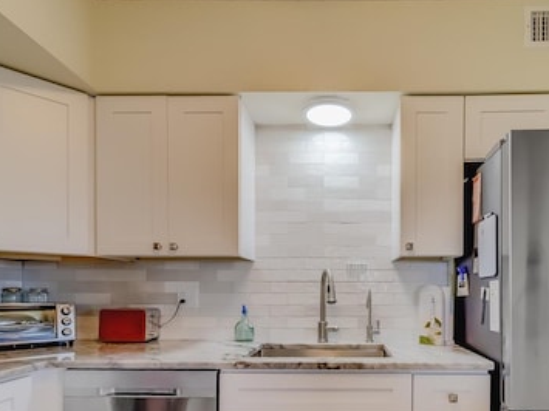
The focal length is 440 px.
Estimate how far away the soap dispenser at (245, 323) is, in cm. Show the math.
Edges: (244, 304), (243, 342)
True size ≈ 20.7 cm
Size in pixels = √((244 − 243)² + (342 − 304)²) = 38 px
Depth = focal length × true size ÷ size in pixels = 440 × 20.7 ÷ 38 = 239.7 cm
